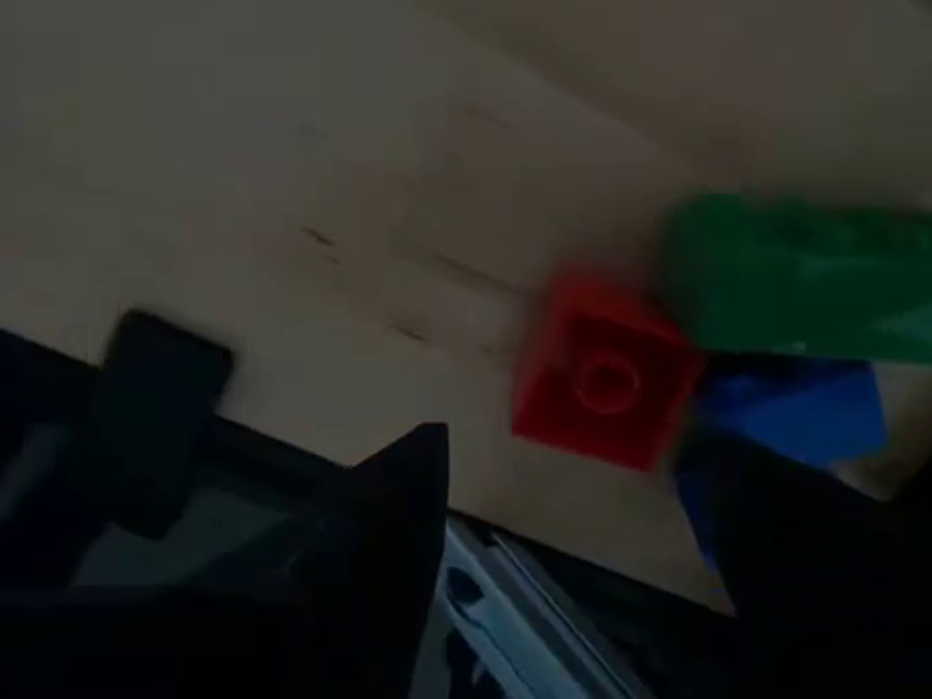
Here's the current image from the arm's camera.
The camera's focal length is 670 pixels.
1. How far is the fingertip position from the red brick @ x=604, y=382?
~0.03 m
